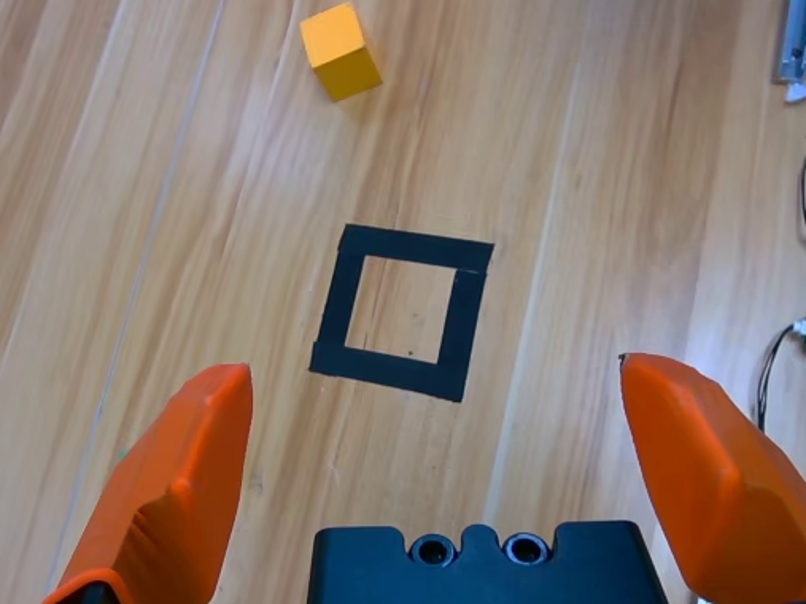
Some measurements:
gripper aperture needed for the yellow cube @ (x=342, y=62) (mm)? 39 millimeters
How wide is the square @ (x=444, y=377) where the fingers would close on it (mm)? 101 millimeters
